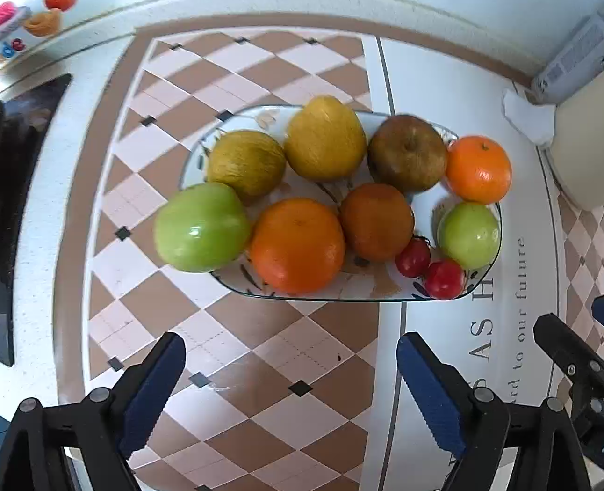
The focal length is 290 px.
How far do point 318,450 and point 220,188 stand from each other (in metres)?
0.221

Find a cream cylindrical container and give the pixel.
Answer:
(601, 142)

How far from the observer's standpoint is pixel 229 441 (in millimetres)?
196

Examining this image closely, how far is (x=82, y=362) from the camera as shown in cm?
19.7

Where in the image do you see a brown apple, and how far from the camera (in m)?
(407,152), 0.182 m

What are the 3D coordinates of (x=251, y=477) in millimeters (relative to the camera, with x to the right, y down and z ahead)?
(-42, 205, 190)

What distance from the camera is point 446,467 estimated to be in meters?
0.197

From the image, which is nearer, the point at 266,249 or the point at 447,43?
the point at 266,249

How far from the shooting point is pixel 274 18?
0.913ft

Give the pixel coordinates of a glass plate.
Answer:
[386,294]

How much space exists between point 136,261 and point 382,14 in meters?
0.406

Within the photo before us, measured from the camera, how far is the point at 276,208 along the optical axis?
0.178m

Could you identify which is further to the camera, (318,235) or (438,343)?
(438,343)

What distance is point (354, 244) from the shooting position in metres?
0.188

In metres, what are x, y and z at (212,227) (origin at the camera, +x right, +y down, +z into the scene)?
(-0.050, -0.010, 0.155)

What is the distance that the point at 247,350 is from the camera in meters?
0.212

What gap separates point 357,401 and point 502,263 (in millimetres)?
195

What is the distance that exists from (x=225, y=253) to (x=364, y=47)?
29.4 cm

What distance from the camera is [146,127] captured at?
0.243 meters

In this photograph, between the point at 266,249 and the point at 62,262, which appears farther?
the point at 62,262
